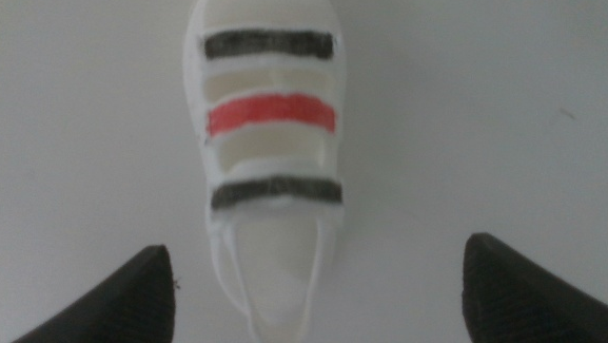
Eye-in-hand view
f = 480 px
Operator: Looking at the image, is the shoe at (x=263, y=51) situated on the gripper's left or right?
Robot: Left.
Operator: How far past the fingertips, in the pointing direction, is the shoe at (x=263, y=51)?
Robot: ~2.2 inches.
